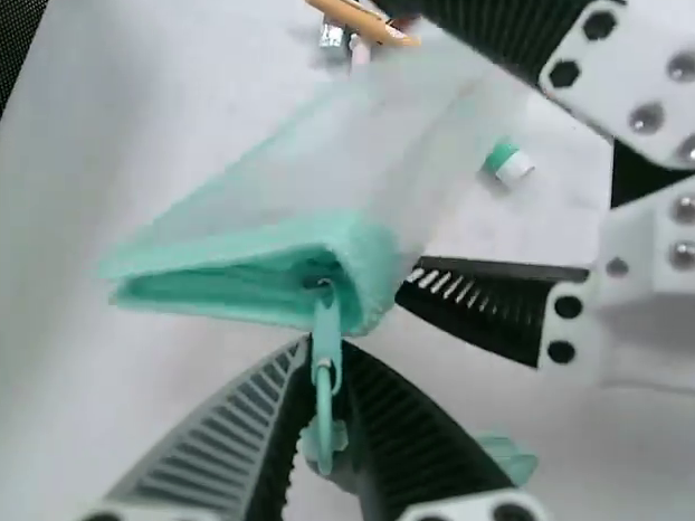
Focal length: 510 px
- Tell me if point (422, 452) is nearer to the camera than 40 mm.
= No
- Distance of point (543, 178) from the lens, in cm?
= 27.6
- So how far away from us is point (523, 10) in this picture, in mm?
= 98
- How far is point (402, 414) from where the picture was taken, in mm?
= 102
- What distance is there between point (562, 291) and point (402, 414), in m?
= 0.041
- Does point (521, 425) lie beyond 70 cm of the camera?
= No
